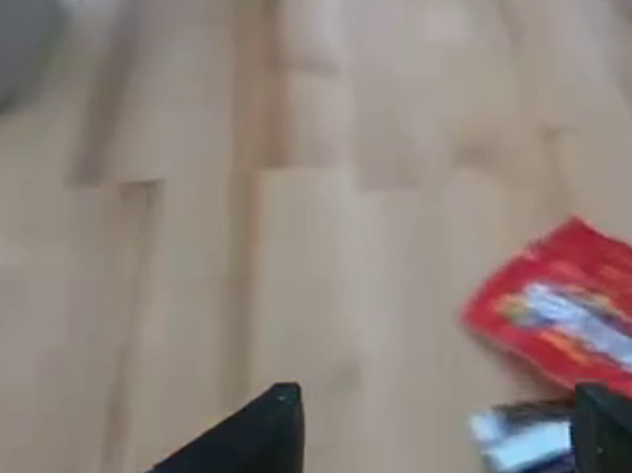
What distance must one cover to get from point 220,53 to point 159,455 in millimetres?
234

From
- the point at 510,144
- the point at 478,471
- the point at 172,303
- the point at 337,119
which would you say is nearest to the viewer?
the point at 478,471

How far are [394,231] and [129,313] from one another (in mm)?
108

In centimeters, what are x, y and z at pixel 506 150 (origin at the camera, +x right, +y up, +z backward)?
(8.7, 3.9, -30.9)

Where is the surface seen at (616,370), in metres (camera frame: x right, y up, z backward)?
(0.099, -0.044, -0.216)

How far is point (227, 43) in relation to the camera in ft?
1.283

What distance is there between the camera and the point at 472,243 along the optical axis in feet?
0.890

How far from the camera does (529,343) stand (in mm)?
227

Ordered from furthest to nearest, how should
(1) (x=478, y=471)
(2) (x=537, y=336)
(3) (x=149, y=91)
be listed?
(3) (x=149, y=91) > (2) (x=537, y=336) > (1) (x=478, y=471)

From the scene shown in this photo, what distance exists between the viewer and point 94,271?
0.920ft

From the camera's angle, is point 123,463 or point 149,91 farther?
point 149,91

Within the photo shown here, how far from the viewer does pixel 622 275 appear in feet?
0.799

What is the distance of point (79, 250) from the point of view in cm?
28.9

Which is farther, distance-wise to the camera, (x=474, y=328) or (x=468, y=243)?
(x=468, y=243)

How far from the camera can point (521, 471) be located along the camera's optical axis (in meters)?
0.193

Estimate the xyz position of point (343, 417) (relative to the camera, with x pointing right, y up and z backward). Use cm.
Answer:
(0.9, -6.0, -22.3)

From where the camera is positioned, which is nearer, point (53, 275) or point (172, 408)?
point (172, 408)

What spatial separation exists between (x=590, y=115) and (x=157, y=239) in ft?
0.678

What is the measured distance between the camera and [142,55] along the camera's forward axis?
389 millimetres

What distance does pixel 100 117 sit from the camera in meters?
0.353

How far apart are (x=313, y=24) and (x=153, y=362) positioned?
9.04 inches

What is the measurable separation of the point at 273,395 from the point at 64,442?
0.155 m

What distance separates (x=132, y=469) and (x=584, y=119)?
0.248 meters
